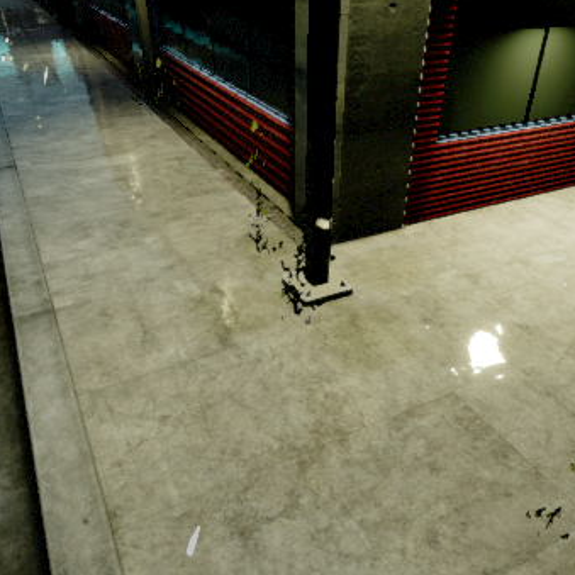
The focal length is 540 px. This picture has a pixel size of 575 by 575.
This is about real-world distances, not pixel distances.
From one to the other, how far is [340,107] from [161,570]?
13.8ft

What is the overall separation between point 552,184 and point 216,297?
5.29 metres

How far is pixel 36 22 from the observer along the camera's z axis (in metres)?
20.4

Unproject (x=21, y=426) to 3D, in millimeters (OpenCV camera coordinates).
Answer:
(-1928, 1027, 4071)

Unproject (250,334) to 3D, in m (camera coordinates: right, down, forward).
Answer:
(-0.30, 0.42, 4.66)

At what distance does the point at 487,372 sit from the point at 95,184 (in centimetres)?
569

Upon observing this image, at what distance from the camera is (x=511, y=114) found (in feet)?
22.1

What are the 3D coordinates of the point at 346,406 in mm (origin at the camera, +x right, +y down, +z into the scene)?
(446, 875, 3916)

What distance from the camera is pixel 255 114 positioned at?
25.2 feet

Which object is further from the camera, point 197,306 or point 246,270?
point 246,270

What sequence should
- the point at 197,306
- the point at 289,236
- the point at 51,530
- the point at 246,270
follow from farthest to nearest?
the point at 289,236, the point at 246,270, the point at 197,306, the point at 51,530

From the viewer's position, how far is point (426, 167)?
20.9 feet

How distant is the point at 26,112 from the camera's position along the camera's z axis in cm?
1045

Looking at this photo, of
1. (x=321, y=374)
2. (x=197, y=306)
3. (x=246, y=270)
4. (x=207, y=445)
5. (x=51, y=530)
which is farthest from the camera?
(x=246, y=270)

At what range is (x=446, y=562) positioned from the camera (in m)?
2.89

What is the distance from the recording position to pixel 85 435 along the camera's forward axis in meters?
3.71

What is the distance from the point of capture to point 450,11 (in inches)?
217

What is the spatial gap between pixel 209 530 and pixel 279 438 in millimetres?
781

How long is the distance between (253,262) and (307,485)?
2.85 metres

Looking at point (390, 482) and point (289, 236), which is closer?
point (390, 482)

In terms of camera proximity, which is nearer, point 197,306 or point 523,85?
point 197,306

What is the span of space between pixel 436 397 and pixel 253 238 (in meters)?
2.67

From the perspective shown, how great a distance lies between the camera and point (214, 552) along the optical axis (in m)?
2.98
